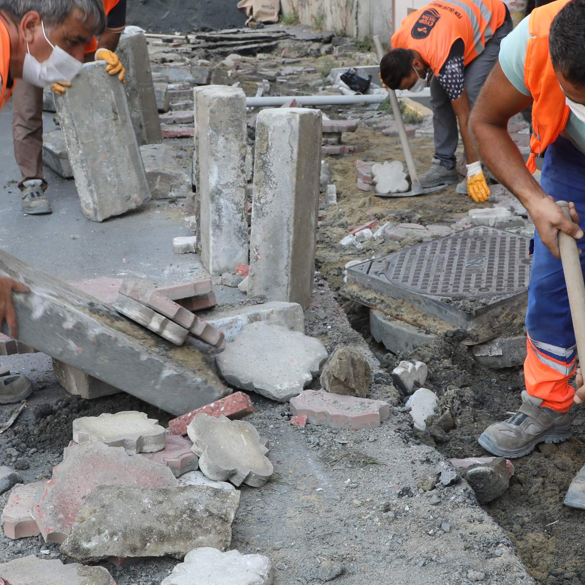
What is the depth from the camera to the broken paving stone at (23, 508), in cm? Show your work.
Opposite edges: (29, 483), (18, 538)
Actual size parallel to the image plane: about 14.0 cm
Apparent size = sqrt((29 - 18)^2 + (538 - 483)^2) = 56 px
Focal length: about 970 px
Distance from the camera = focal length * actual size / apparent size = 970 * 14.0 / 56 = 242.5 cm
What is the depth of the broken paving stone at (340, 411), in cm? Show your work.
Opposite edges: (289, 402), (388, 418)
Actual size parallel to the image plane: about 30.9 cm
Apparent size = sqrt((388 - 289)^2 + (418 - 402)^2) = 100 px
Distance from the camera = focal length * actual size / apparent size = 970 * 30.9 / 100 = 299.7 cm
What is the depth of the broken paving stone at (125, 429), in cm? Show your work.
Opposite edges: (72, 431), (166, 431)
Actual size parallel to the image plane: about 26.4 cm
Apparent size = 166 - 72 = 94 px
Distance from the camera = focal length * actual size / apparent size = 970 * 26.4 / 94 = 272.4 cm
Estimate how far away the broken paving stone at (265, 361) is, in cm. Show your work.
Opposite edges: (228, 342), (317, 373)
Actual size parallel to the image plane: about 31.0 cm
Apparent size = sqrt((317 - 228)^2 + (373 - 342)^2) = 94 px
Distance from the camera = focal length * actual size / apparent size = 970 * 31.0 / 94 = 319.9 cm
